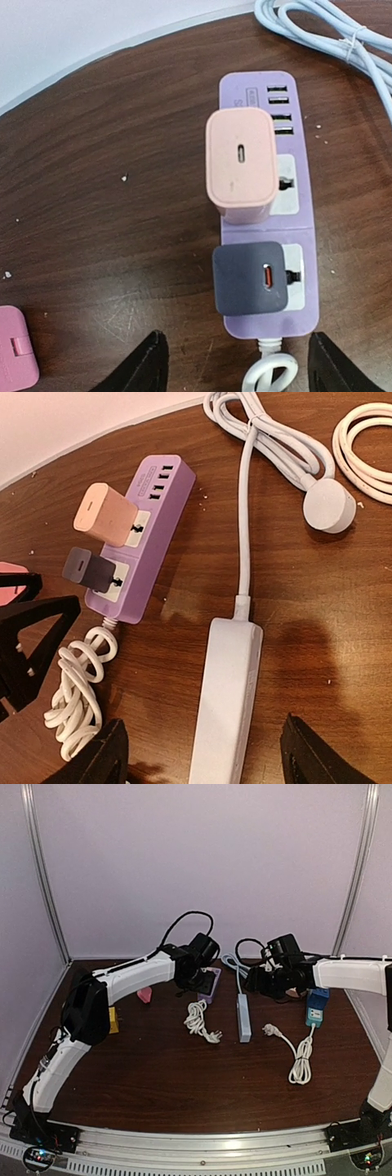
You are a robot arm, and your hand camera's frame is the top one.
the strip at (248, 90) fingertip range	14.1 cm
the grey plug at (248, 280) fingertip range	2.6 cm
